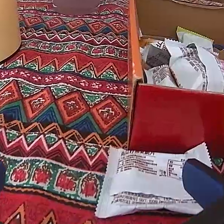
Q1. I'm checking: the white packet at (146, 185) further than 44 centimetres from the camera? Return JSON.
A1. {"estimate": false}

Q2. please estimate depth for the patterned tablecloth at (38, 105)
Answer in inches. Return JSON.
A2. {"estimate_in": 10.5}

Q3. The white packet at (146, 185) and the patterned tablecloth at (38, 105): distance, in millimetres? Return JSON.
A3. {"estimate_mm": 136}

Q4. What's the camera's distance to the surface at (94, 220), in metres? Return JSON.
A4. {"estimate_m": 0.178}

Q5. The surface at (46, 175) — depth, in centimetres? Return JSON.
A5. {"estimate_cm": 20.0}

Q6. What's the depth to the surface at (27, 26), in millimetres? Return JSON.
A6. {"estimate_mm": 412}

